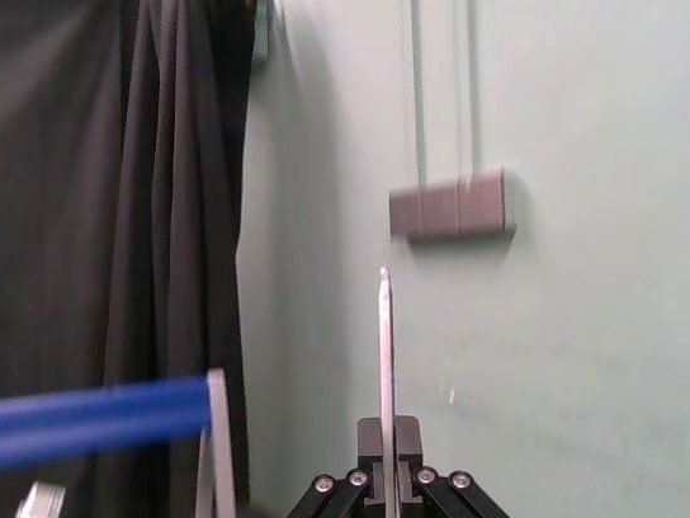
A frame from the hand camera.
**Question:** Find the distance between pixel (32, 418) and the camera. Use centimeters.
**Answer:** Roughly 59.8 cm from the viewpoint.

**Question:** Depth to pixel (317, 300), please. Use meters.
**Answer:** Somewhere near 1.246 m.

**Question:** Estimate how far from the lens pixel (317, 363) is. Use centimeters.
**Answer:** Pixel (317, 363) sits about 124.9 cm away.

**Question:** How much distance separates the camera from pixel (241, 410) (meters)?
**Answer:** It's roughly 1.077 m from the lens.

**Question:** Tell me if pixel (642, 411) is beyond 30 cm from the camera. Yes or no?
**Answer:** yes

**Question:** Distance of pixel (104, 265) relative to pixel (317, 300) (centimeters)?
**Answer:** Somewhere around 51.8 cm.

